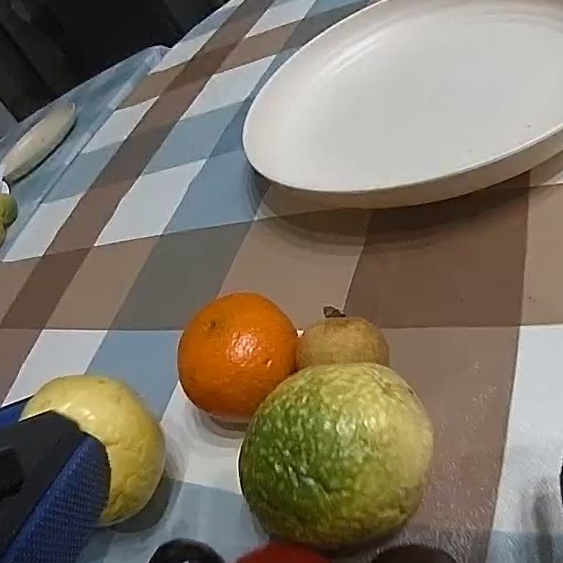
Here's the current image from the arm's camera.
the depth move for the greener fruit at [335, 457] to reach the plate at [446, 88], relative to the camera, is farther
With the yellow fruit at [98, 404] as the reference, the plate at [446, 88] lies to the right in the picture.
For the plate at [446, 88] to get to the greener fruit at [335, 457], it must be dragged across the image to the left.
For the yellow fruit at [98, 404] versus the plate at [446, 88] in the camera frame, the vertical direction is down.
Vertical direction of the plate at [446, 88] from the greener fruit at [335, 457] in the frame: up
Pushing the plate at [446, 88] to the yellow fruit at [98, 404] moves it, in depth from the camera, closer
